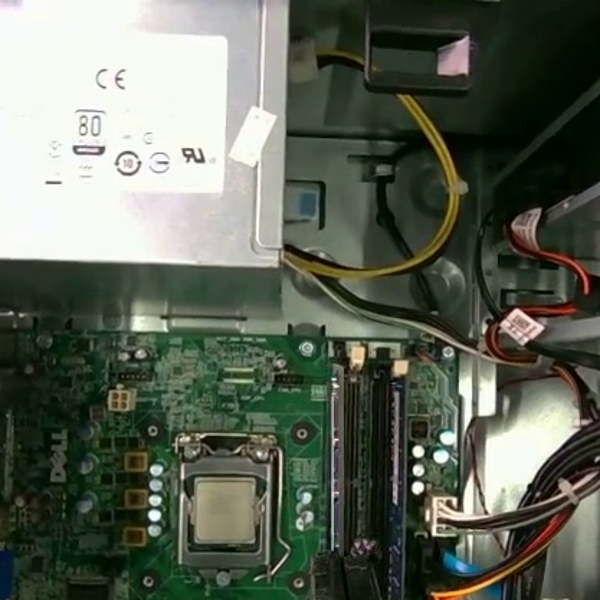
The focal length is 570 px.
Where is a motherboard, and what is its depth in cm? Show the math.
Position in the image: (183, 471)
Endpoints: (4, 503), (420, 514)
Size in pixels = √((420 − 4)² + (514 − 503)²) = 416 px
Physical size ≈ 20.6 cm
Depth = focal length × physical size ÷ size in pixels = 570 × 20.6 ÷ 416 = 28.2 cm
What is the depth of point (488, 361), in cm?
30.2
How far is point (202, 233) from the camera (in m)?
0.150
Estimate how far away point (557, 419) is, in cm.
31.3
